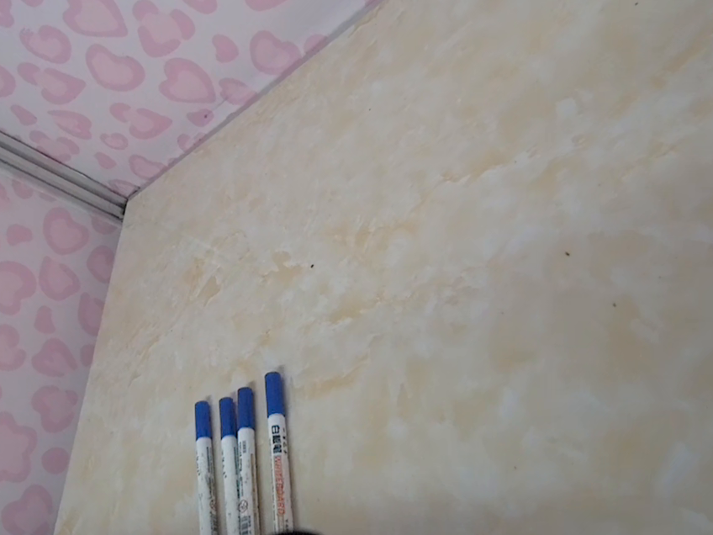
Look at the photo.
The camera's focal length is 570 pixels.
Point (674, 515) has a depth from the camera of 26.5 centimetres.
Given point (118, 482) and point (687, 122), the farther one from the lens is point (118, 482).
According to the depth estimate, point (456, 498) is 33.1 centimetres from the camera.
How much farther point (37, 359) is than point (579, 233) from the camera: 41.8 centimetres.
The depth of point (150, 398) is 59.1 centimetres.
